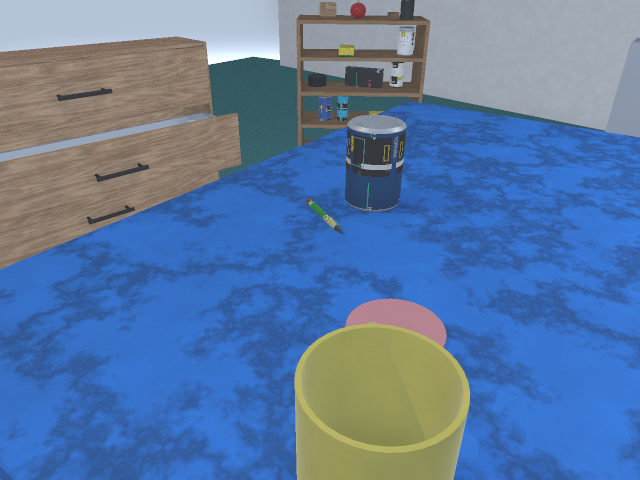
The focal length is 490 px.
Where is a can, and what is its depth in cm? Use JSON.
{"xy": [374, 162], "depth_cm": 60.6}
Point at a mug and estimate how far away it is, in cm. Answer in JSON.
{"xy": [378, 406], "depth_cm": 29.8}
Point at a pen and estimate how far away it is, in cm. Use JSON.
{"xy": [324, 215], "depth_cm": 61.4}
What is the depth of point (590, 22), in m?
3.397
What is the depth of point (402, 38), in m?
2.297
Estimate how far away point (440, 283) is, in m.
0.497
